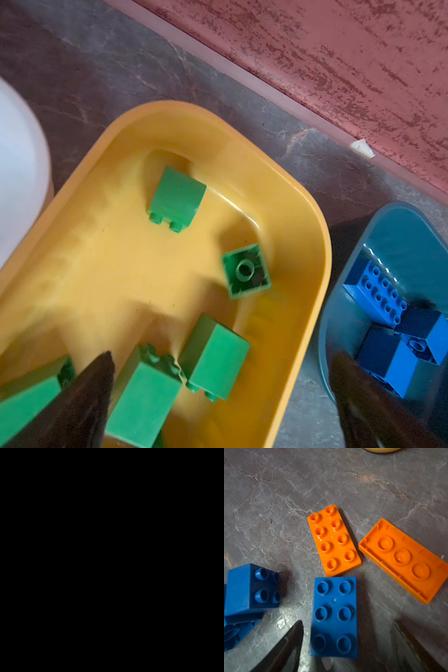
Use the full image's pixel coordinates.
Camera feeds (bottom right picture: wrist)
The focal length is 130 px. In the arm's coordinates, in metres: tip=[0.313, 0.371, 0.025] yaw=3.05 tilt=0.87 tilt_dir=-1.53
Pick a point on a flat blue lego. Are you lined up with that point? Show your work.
Flat blue lego: at (335, 615)
Spot straight below the gripper: (343, 628)
Error right in the picture: about -0.004 m
Error up in the picture: about 0.008 m
Picture right, in the arm's axes = (cos(yaw), sin(yaw)) = (cos(3.05), sin(3.05)) = (-0.996, 0.091)
Picture up, in the arm's axes = (-sin(yaw), cos(yaw)) = (-0.091, -0.996)
Move = error right * picture right + error up * picture up = -0.004 * (-0.996, 0.091) + 0.008 * (-0.091, -0.996) = (0.003, -0.008) m
Target = tip + move = (0.313, 0.371) + (0.003, -0.008) = (0.316, 0.363) m
Length of the move = sqrt(0.003^2 + (-0.008)^2) = 0.009 m
Lined up (within 0.02 m)? 0.009 < 0.02, so yes
